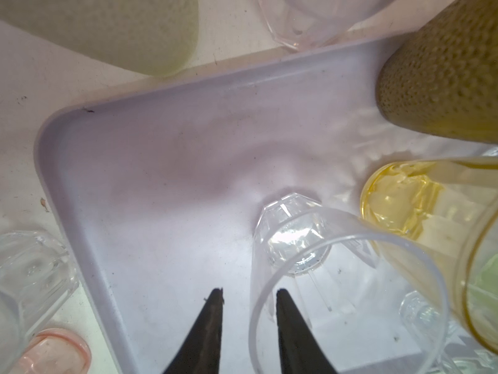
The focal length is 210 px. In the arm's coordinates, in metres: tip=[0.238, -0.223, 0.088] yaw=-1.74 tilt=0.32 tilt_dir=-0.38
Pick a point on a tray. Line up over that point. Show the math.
Tray: pixel (159, 168)
Going straight down, the gripper lands at: (247, 304)
Gap right in the image ≈ -0.059 m
Gap up in the image ≈ 0.051 m
Image right, in the arm's axes = (cos(yaw), sin(yaw)) = (cos(-1.74), sin(-1.74)) = (-0.168, -0.986)
Image up, in the arm's axes = (-sin(yaw), cos(yaw)) = (0.986, -0.168)
Move = gap right × image right + gap up × image up = -0.059 × (-0.168, -0.986) + 0.051 × (0.986, -0.168) = (0.060, 0.050) m
Target = tip + move = (0.238, -0.223) + (0.060, 0.050) = (0.298, -0.173) m
Distance to move = √(0.060² + 0.050²) = 0.078 m
Already lined up (within 0.02 m)? 0.078 ≥ 0.02, so no
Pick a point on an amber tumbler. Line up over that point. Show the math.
Amber tumbler: pixel (417, 207)
Going straight down, the gripper lands at: (247, 304)
Gap right in the image ≈ 0.092 m
Gap up in the image ≈ 0.035 m
Image right, in the arm's axes = (cos(yaw), sin(yaw)) = (cos(-1.74), sin(-1.74)) = (-0.168, -0.986)
Image up, in the arm's axes = (-sin(yaw), cos(yaw)) = (0.986, -0.168)
Move = gap right × image right + gap up × image up = 0.092 × (-0.168, -0.986) + 0.035 × (0.986, -0.168) = (0.019, -0.097) m
Target = tip + move = (0.238, -0.223) + (0.019, -0.097) = (0.257, -0.320) m
Distance to move = √(0.019² + (-0.097)²) = 0.099 m
Already lined up (within 0.02 m)? 0.099 ≥ 0.02, so no
